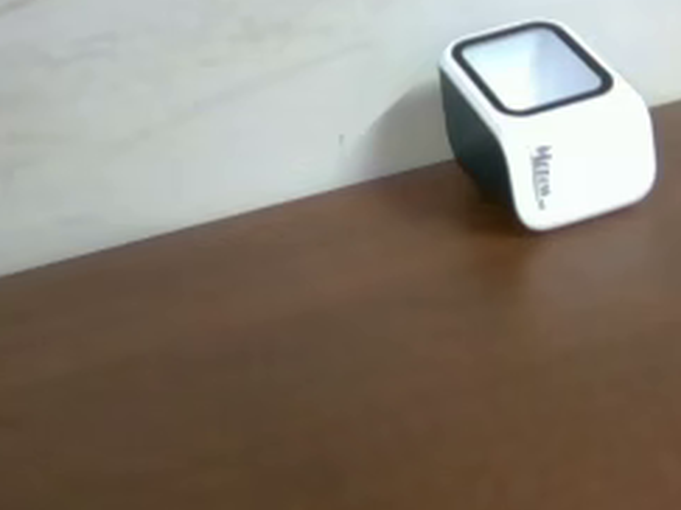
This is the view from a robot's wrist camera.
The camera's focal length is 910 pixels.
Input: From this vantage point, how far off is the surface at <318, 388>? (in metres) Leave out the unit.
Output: 0.436
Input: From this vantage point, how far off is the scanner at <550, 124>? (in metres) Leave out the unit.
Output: 0.518
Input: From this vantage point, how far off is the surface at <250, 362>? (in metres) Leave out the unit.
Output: 0.467
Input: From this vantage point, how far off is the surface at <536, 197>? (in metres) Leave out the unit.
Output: 0.525
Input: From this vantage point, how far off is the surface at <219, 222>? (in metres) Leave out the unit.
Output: 0.631
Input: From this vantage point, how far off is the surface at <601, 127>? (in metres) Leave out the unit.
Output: 0.520
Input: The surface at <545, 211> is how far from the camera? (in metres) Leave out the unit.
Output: 0.530
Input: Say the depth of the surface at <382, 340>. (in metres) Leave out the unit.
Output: 0.466
